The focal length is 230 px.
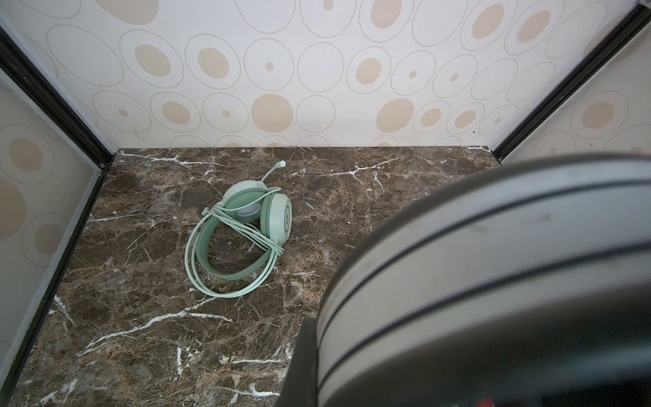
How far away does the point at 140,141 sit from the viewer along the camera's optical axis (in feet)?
1.916

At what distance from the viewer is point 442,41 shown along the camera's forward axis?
0.489 metres

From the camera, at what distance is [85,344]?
37.6cm

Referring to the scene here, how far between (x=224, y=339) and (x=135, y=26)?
1.769 ft

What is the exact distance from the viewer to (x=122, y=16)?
38.7cm

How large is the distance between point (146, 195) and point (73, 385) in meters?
0.330

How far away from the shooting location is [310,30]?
441 millimetres

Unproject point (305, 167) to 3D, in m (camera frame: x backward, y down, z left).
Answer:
(-0.625, -0.092, 0.048)

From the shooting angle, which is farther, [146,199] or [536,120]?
[536,120]

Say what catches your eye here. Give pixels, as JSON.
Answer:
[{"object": "mint-green headphones", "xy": [243, 239]}]

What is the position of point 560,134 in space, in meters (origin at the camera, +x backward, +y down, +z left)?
(-0.633, -0.181, -0.662)

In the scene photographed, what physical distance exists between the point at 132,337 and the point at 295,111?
0.538 m

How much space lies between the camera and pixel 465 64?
0.536m

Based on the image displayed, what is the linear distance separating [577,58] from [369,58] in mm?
525

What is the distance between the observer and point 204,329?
407 millimetres

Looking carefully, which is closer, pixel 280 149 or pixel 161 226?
pixel 161 226

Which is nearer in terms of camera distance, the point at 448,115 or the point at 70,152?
the point at 70,152

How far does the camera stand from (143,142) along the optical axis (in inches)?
23.13
